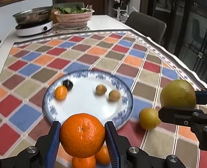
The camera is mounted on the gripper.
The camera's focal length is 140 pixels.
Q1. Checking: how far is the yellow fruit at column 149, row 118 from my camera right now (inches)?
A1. About 10.0 inches.

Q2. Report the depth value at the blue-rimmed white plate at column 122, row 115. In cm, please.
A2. About 29.0 centimetres.

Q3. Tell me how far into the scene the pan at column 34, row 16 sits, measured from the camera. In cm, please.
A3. About 61.8 centimetres.

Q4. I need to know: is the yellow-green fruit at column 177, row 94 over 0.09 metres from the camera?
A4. Yep.

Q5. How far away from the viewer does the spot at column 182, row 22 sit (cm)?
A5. About 123.3 centimetres.

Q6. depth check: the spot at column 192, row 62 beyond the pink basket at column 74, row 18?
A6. Yep.

